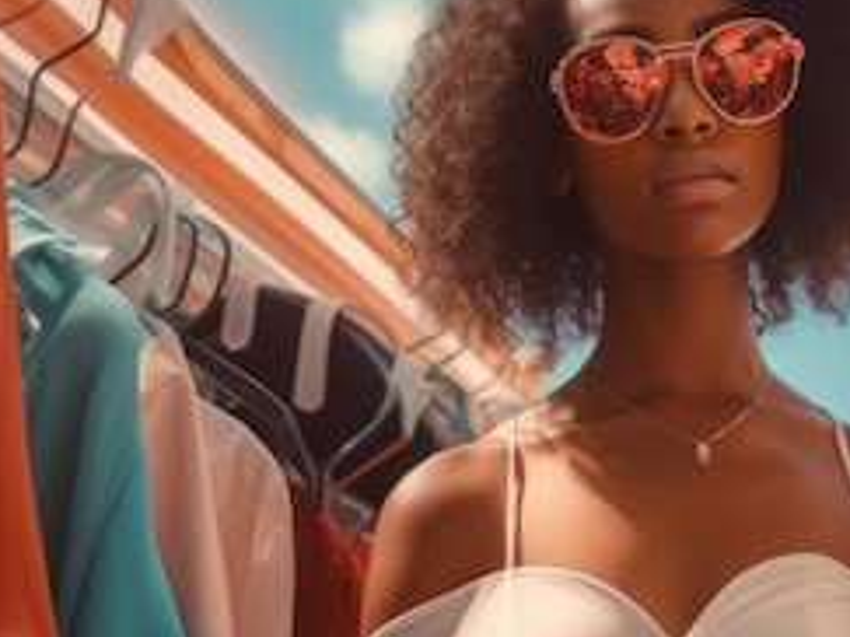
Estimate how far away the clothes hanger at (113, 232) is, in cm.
112.8
